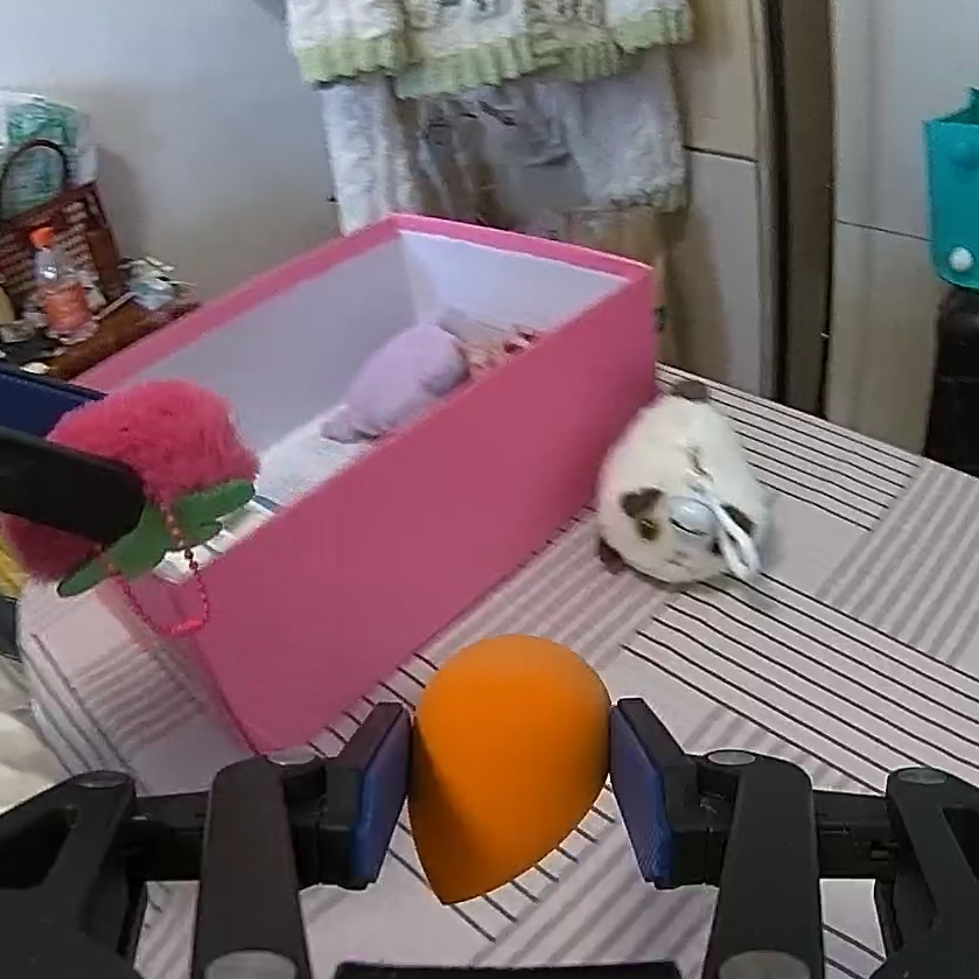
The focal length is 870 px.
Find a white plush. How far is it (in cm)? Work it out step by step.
Position in the image: (673, 469)
Opposite edges: (667, 395), (691, 581)
Apparent size = √((691 − 667)² + (581 − 395)²) = 188 px
Physical size ≈ 8.5 cm
Distance = focal length × physical size ÷ apparent size = 870 × 8.5 ÷ 188 = 39.3 cm
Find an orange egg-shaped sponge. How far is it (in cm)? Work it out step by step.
Position in the image: (511, 742)
Opposite edges: (506, 882), (511, 636)
Apparent size = √((511 − 506)² + (882 − 636)²) = 246 px
Physical size ≈ 4.6 cm
Distance = focal length × physical size ÷ apparent size = 870 × 4.6 ÷ 246 = 16.3 cm
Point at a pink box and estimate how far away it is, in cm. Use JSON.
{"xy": [375, 558], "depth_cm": 33.5}
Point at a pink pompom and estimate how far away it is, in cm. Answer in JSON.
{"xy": [174, 432], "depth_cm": 18.1}
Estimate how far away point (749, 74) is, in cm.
110.0
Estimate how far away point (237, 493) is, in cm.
19.3
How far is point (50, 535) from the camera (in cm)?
17.7
